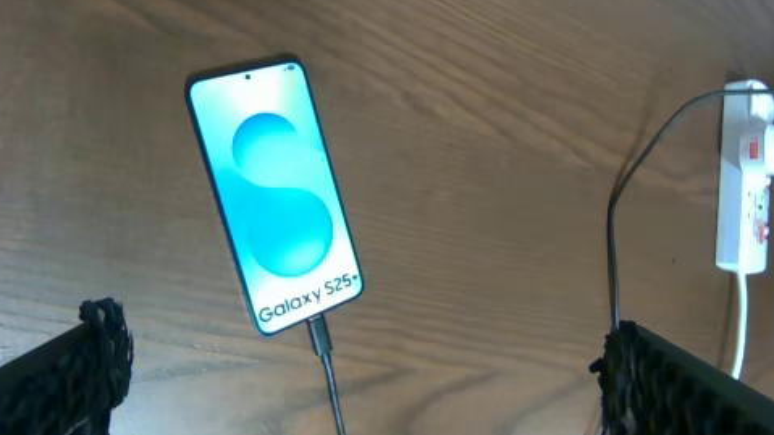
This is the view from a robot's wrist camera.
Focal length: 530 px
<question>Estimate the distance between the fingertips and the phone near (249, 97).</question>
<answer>23.9 cm</answer>
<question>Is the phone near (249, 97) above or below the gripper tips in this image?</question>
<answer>above</answer>
